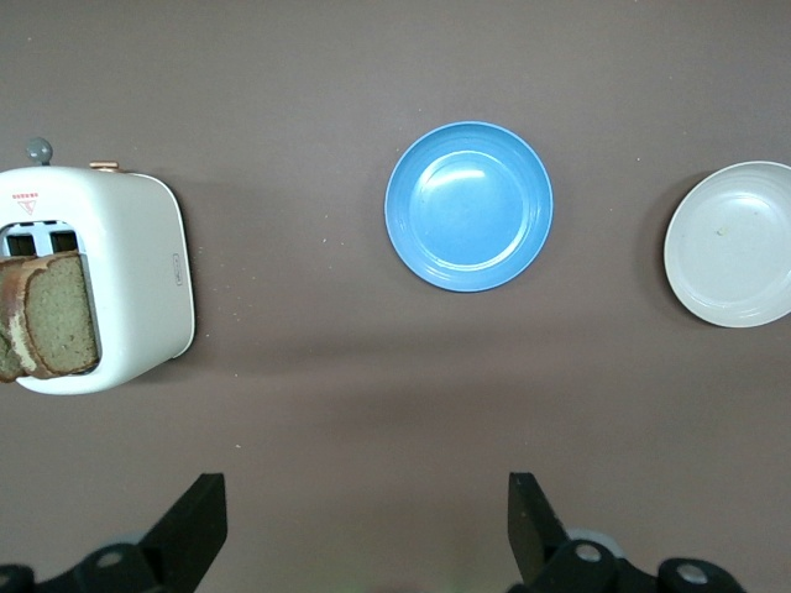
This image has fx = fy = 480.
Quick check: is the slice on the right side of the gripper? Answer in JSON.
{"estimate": false}
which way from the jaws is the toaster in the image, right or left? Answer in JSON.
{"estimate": "left"}
